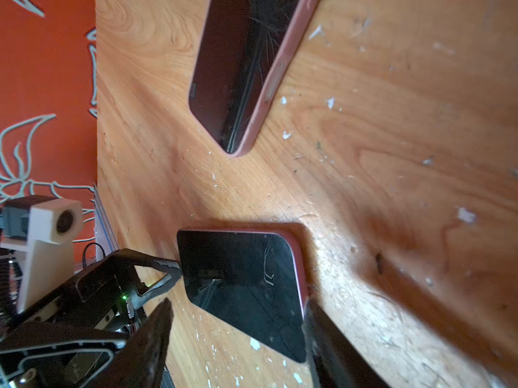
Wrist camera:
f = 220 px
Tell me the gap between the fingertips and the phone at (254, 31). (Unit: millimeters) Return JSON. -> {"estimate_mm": 133}
